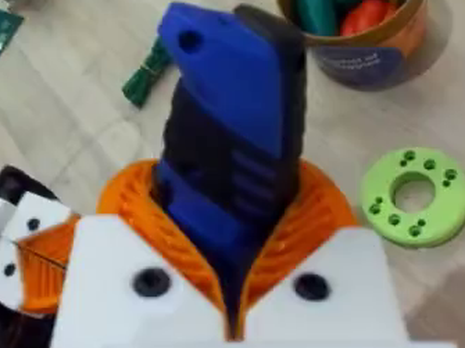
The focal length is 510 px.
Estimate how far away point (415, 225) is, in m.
0.422
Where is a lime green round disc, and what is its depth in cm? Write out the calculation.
Location: (417, 230)
Edges: (416, 147), (416, 247)
Size in the image = 247 − 147 = 100 px
Physical size ≈ 8.9 cm
Depth = focal length × physical size ÷ size in the image = 510 × 8.9 ÷ 100 = 45.4 cm
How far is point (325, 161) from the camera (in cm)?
50.4
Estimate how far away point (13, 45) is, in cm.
82.3
